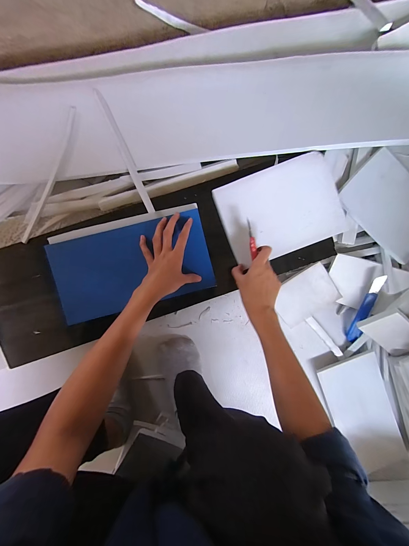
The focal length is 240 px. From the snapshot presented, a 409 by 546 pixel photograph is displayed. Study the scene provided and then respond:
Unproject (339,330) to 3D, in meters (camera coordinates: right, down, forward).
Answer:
(0.319, 0.137, 0.556)

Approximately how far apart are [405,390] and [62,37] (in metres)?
1.165

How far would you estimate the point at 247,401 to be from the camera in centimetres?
54.9

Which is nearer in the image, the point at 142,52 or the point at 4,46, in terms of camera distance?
the point at 142,52

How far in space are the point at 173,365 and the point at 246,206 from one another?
36.3 cm

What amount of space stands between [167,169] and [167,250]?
0.592 feet

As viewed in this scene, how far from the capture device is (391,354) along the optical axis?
1.787ft

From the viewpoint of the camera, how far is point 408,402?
533 millimetres

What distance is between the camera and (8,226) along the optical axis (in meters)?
0.502

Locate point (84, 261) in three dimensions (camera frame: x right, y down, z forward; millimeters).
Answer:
(-220, -21, 429)

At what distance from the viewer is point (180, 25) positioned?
0.592 metres

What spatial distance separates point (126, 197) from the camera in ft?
1.545

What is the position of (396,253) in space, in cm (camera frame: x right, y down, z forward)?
(38.7, -3.9, 47.4)

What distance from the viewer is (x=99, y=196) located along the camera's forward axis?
0.469 m

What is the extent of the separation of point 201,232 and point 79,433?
0.342 meters

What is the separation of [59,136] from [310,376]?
746 mm

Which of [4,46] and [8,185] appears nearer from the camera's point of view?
[8,185]

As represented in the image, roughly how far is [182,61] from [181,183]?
0.930 feet

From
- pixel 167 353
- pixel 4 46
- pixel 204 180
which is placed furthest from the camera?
pixel 4 46

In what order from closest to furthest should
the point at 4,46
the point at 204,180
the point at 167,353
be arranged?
the point at 204,180 < the point at 167,353 < the point at 4,46

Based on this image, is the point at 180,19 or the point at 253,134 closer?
the point at 253,134

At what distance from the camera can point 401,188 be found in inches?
18.69

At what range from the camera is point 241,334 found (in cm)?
55.0
